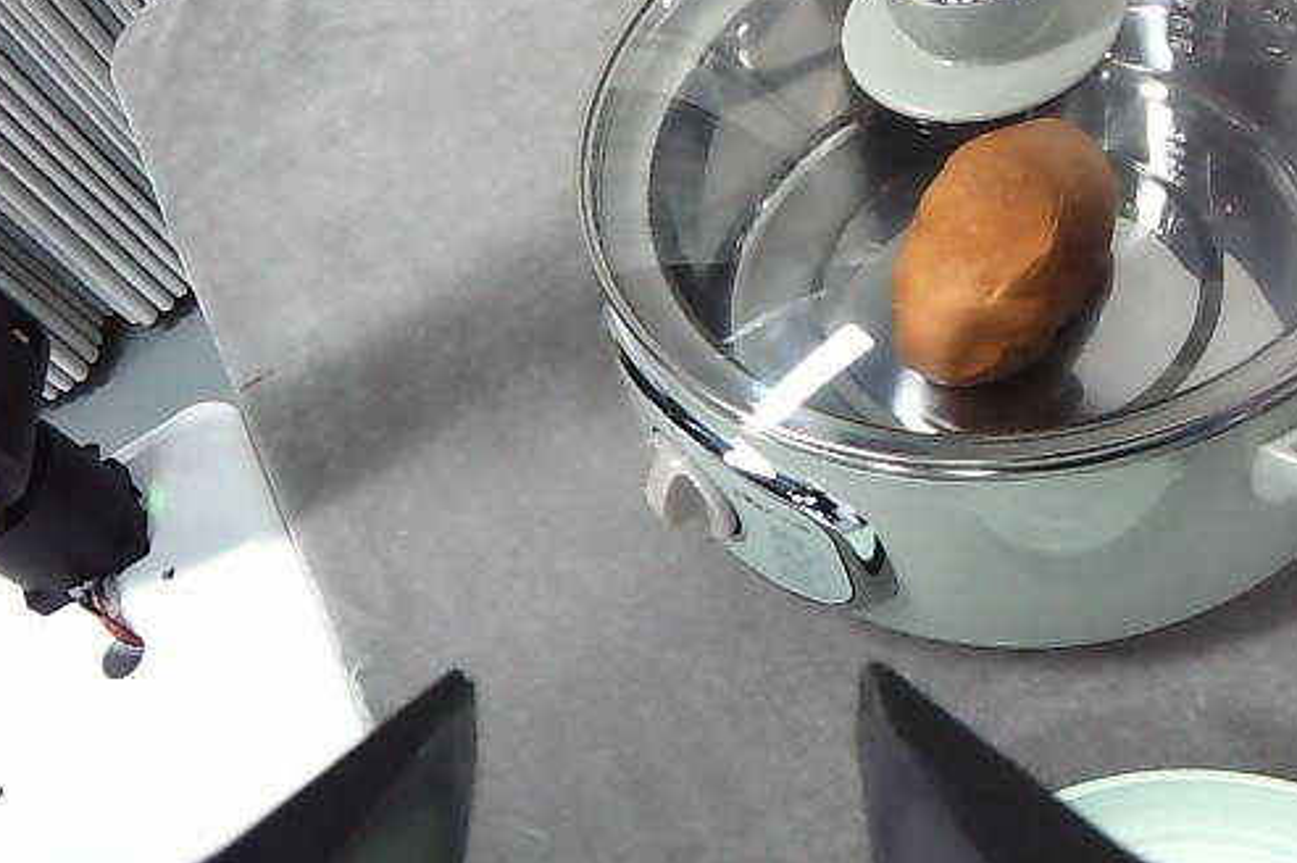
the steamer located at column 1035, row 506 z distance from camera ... 0.29 metres
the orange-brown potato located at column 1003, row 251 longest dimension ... 0.09 metres
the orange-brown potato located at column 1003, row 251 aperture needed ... 0.06 metres
